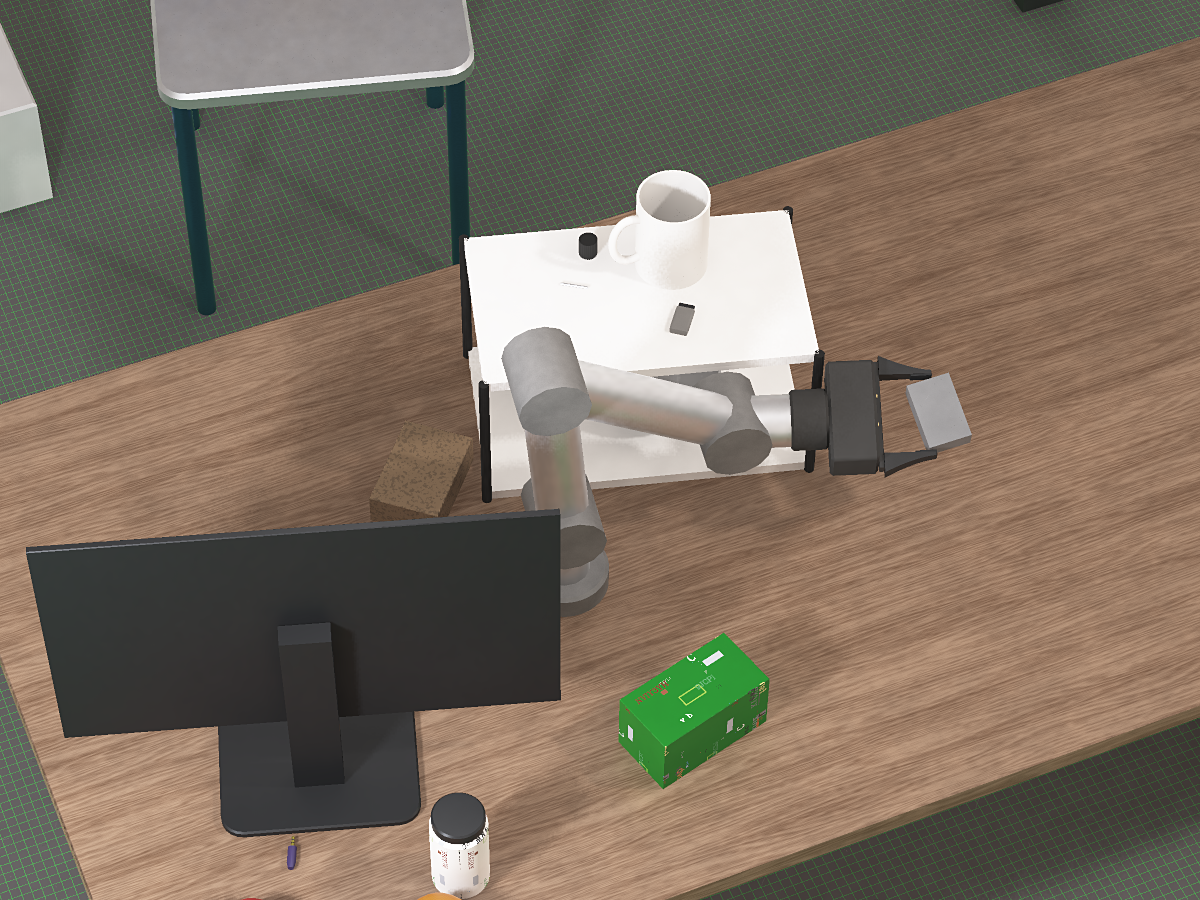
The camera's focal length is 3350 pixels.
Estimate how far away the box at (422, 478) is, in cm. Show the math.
Real size ≈ 9.3 cm
Opposite edges: (386, 463), (457, 494)
Apparent size = sqrt((457 - 386)^2 + (494 - 463)^2) = 77 px
Depth = focal length * real size / apparent size = 3350 * 9.3 / 77 = 404.6 cm
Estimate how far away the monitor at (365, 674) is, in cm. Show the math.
Real size ≈ 53.9 cm
Opposite edges: (56, 697), (560, 661)
Apparent size = sqrt((560 - 56)^2 + (697 - 661)^2) = 505 px
Depth = focal length * real size / apparent size = 3350 * 53.9 / 505 = 357.6 cm
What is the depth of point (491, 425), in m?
4.02
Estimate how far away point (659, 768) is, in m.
3.69
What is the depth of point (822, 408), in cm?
378.3
